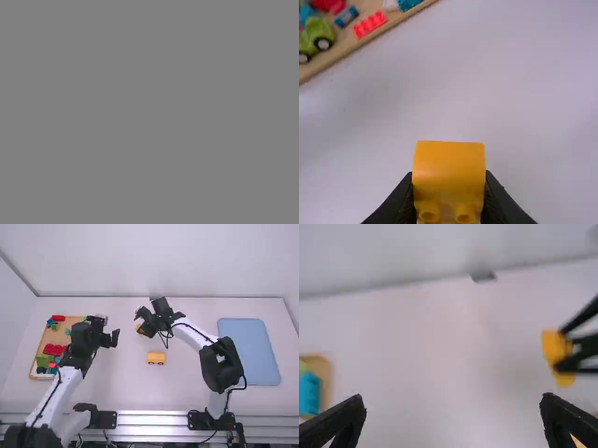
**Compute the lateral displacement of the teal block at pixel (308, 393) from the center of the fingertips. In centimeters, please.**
Left 21.2 cm.

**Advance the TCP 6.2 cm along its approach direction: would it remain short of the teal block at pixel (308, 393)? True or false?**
True.

